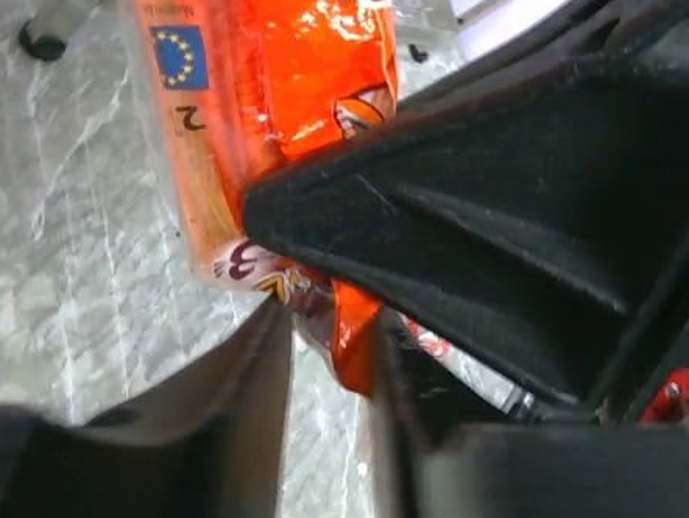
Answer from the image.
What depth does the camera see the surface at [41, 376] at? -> Looks like 11.6 in.
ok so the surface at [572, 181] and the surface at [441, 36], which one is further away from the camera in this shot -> It's the surface at [441, 36].
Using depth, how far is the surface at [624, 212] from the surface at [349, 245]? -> Approximately 2.0 in.
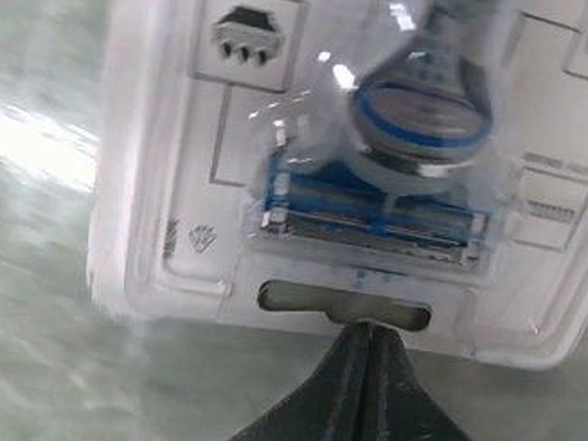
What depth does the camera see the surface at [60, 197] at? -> Looks like 5.5 in.
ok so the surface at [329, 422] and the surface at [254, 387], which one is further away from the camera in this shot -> It's the surface at [254, 387].
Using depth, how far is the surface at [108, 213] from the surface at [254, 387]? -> Approximately 1.9 in.
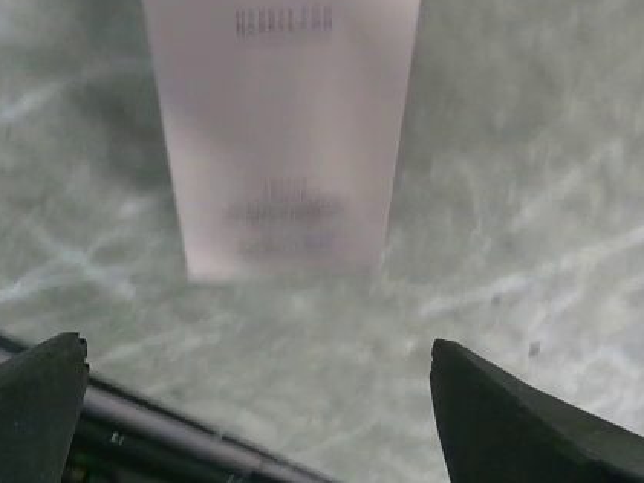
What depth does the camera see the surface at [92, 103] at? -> Looks like 6.5 in.
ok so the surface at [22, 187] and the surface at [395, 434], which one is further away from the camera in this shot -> It's the surface at [395, 434].
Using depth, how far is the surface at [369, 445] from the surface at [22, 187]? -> Approximately 8.8 in.
